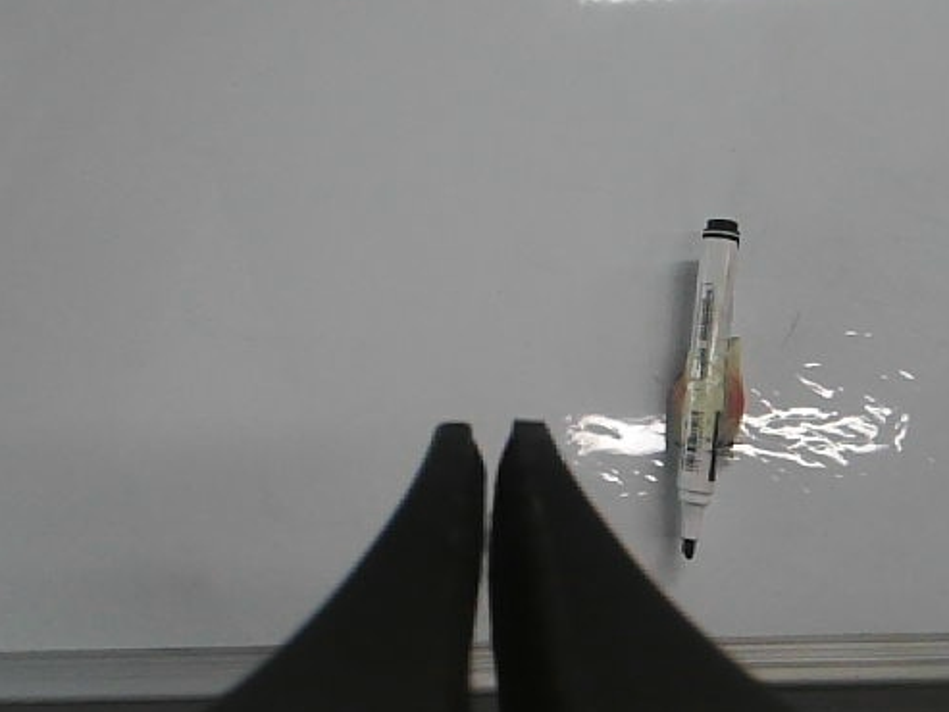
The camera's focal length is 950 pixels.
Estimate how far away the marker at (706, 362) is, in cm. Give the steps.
Physical size ≈ 13.7 cm
Edges: (688, 559), (720, 219)
Size in the image = √((720 - 688)² + (559 - 219)²) = 342 px
Depth = focal length × physical size / size in the image = 950 × 13.7 / 342 = 38.1 cm
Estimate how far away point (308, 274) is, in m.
0.424
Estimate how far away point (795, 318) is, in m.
0.417
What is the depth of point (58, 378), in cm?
41.2
